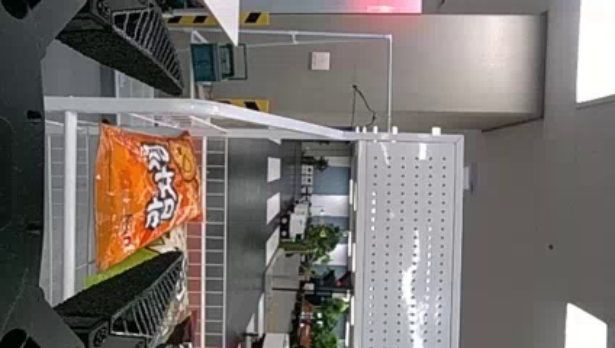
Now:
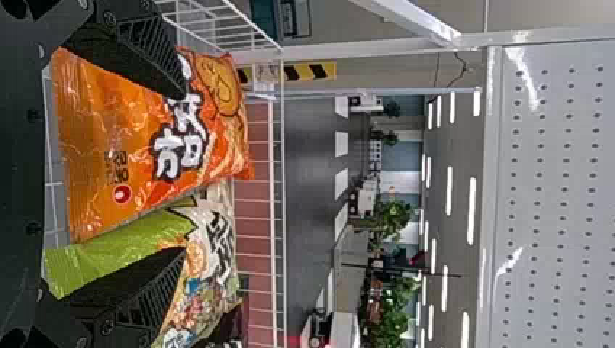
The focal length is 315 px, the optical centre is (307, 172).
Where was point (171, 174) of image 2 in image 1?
[154, 225]
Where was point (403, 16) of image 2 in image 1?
[302, 132]
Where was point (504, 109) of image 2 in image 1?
[367, 179]
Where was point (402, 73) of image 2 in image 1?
[327, 114]
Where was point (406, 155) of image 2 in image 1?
[336, 180]
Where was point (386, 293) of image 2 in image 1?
[317, 316]
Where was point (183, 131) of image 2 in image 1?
[163, 197]
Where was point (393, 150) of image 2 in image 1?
[324, 174]
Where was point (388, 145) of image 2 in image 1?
[318, 170]
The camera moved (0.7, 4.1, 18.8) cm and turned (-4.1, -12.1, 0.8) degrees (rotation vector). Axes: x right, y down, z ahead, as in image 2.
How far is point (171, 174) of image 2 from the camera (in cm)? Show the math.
Match in image 1: (154, 225)
Lens distortion: small
With the camera's turn undone = (154, 225) rotated by (4.1, 12.1, -0.8) degrees = (231, 200)
Disparity in x = 231 - 171 = 60 px
Pixels from centre = 231 - 307 = -76 px
Depth = (focal length * move right - pixels from centre * move ahead) / disparity = (315 * 0.7 - (-76) * 18.8) / 60 = (220.5 - (-1428.8)) / 60 = 1649.3 / 60 = 27.5 cm
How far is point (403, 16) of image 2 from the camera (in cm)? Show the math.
Match in image 1: (302, 132)
Lens distortion: small
With the camera's turn undone = (302, 132) rotated by (4.1, 12.1, -0.8) degrees = (369, 107)
Disparity in y = 107 - 16 = 91 px
Pixels from centre = 107 - 172 = -65 px
Depth = (focal length * move down - pixels from centre * move ahead) / disparity = (315 * 4.1 - (-65) * 18.8) / 91 = (1291.5 - (-1222)) / 91 = 2513.5 / 91 = 27.6 cm
